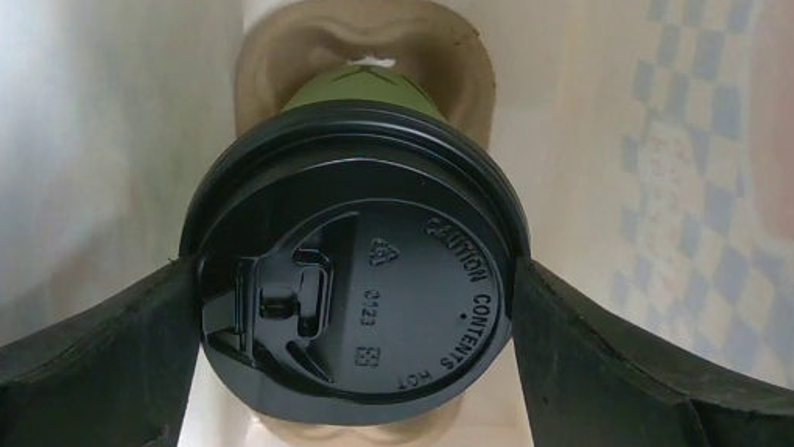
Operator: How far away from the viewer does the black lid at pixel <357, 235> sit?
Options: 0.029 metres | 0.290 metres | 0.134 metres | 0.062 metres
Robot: 0.134 metres
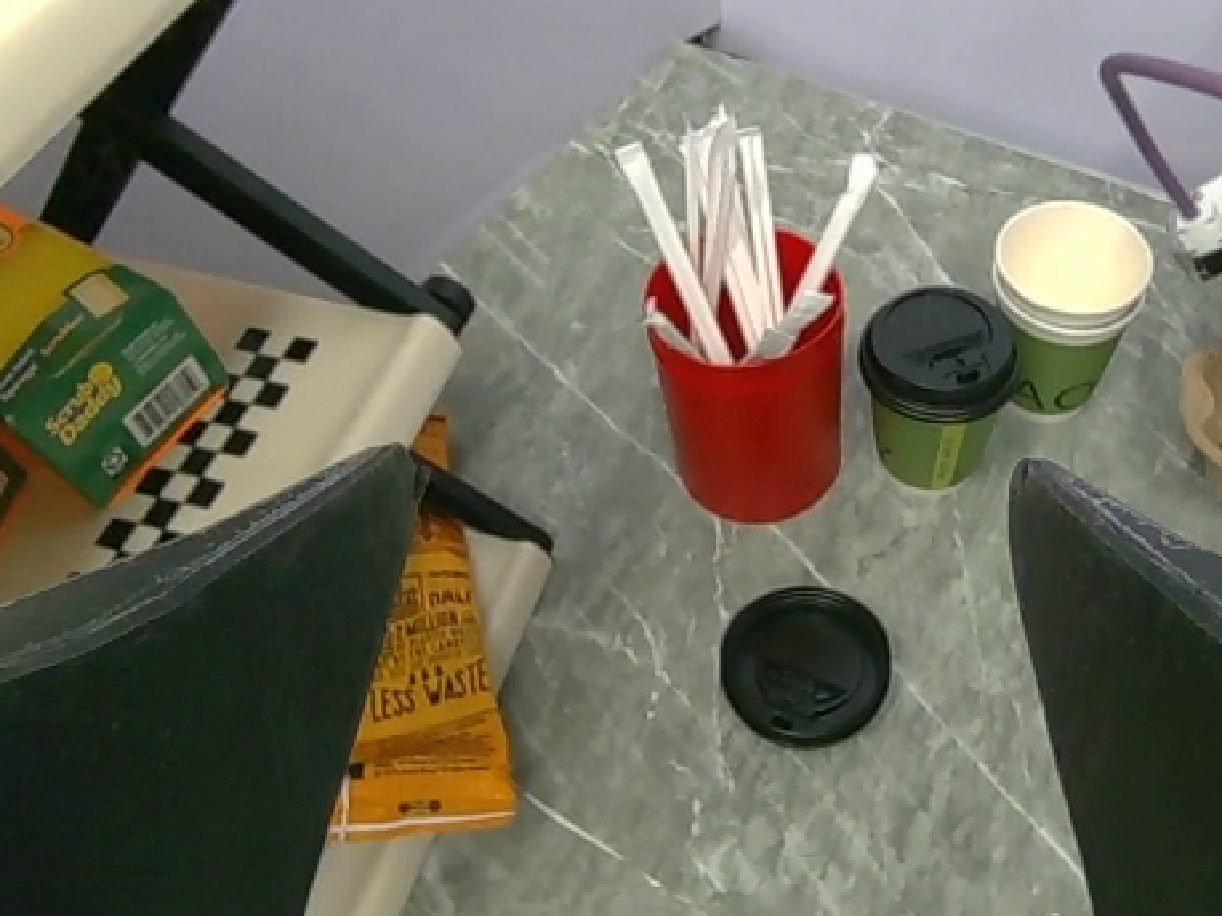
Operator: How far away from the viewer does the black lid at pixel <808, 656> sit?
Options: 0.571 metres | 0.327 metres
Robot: 0.571 metres
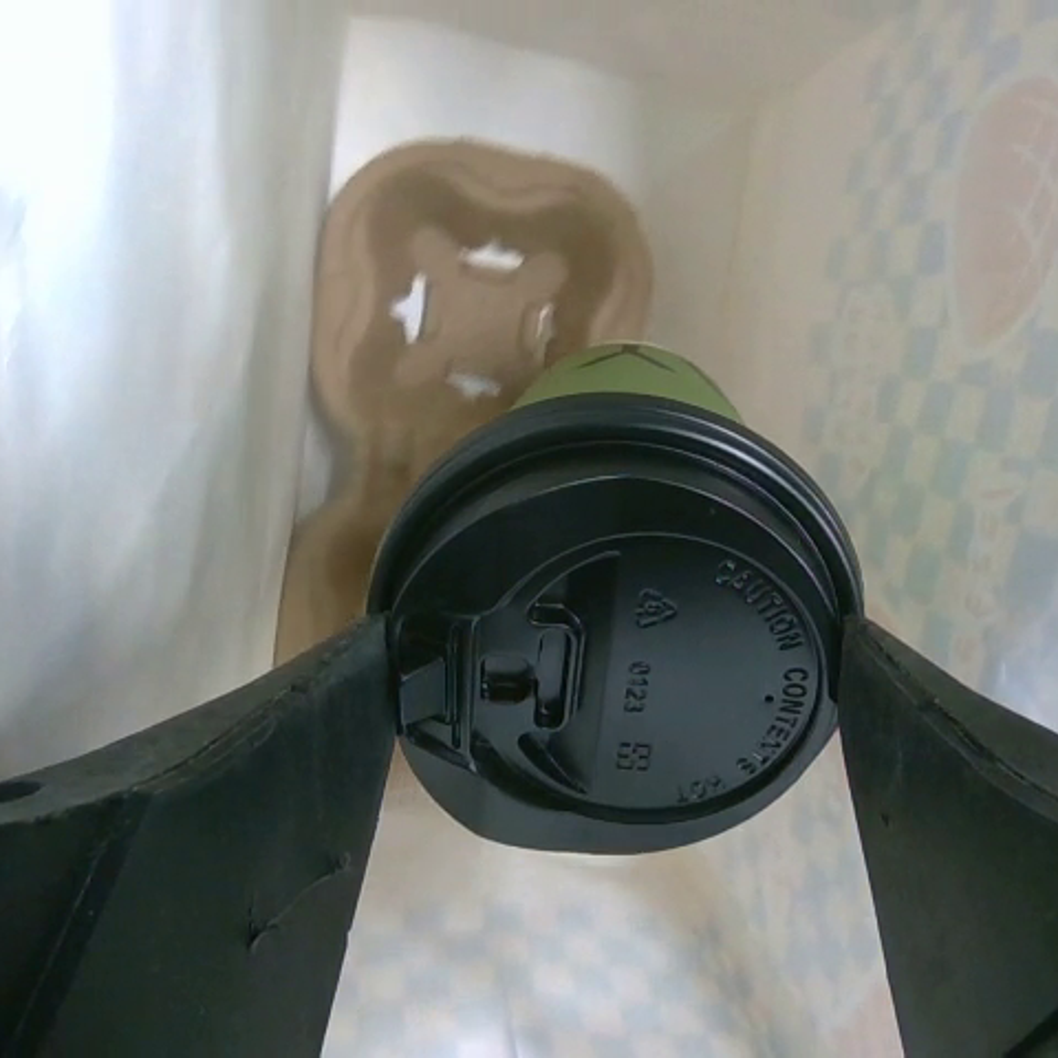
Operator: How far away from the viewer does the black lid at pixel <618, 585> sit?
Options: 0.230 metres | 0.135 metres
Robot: 0.135 metres
